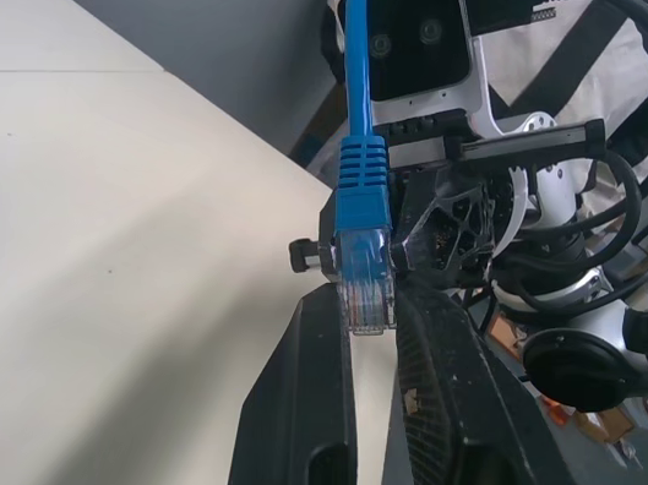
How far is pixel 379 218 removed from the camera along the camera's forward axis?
0.10 metres

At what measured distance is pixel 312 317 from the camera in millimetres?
79

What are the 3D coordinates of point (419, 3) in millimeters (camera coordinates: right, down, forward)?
(31, -77, 155)

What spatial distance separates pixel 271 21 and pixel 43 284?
2.373ft

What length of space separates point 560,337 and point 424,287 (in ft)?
0.86

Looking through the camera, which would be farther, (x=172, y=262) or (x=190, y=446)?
(x=172, y=262)

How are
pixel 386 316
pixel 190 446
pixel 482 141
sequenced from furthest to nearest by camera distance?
pixel 190 446 > pixel 482 141 > pixel 386 316

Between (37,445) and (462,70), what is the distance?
20.8 centimetres

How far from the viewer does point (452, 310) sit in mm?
79

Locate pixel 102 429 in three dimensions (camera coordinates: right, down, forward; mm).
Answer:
(-95, 80, 204)

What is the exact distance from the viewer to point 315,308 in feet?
0.27

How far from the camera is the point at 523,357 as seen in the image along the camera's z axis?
0.33m

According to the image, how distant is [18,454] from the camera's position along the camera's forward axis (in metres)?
0.18

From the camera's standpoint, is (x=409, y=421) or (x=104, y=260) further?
(x=104, y=260)

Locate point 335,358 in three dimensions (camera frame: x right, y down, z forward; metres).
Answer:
(0.002, 0.017, 0.069)

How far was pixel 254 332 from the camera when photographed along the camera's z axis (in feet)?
1.03

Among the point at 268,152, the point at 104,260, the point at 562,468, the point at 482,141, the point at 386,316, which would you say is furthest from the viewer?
the point at 268,152

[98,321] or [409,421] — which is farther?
[98,321]

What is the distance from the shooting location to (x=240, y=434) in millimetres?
62

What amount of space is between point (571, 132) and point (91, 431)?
0.699 ft

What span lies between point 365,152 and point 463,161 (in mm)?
59

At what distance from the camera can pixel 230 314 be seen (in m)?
0.31
